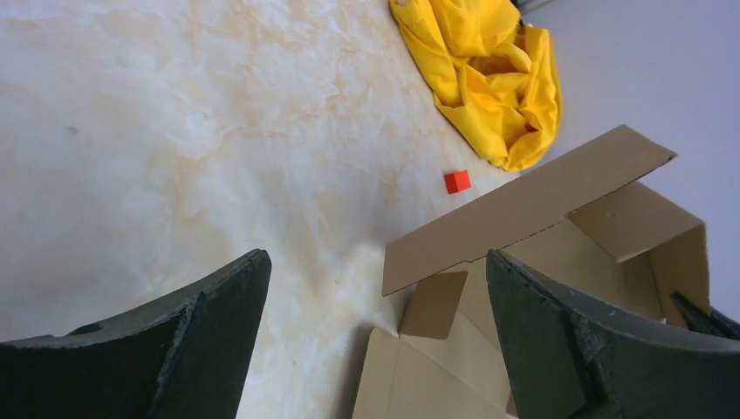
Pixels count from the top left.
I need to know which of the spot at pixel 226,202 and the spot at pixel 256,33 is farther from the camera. the spot at pixel 256,33
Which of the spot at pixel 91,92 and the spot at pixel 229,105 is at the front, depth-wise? the spot at pixel 91,92
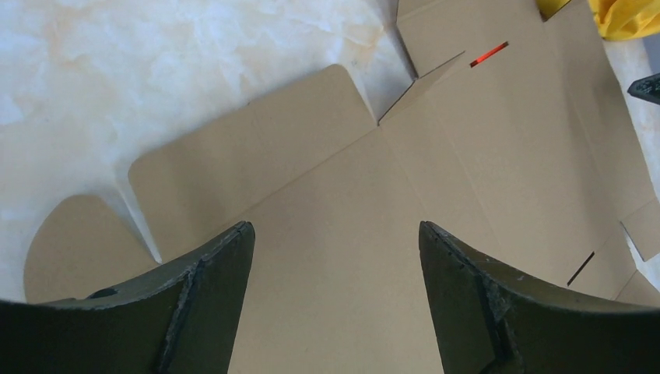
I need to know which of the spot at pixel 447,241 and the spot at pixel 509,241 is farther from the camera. the spot at pixel 509,241
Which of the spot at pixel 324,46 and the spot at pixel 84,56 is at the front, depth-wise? the spot at pixel 84,56
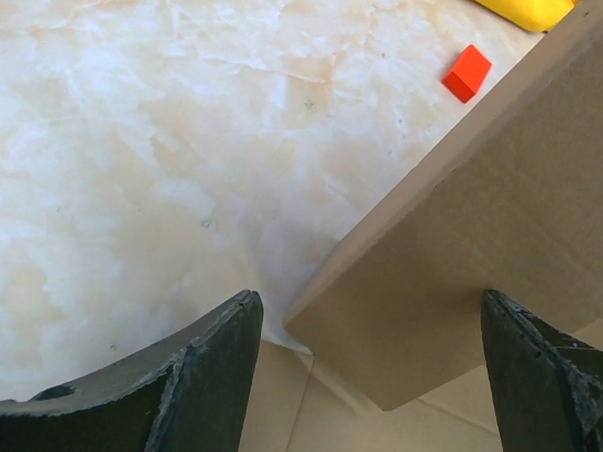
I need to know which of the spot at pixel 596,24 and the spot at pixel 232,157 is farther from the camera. the spot at pixel 232,157
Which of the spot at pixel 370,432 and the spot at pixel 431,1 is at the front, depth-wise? the spot at pixel 370,432
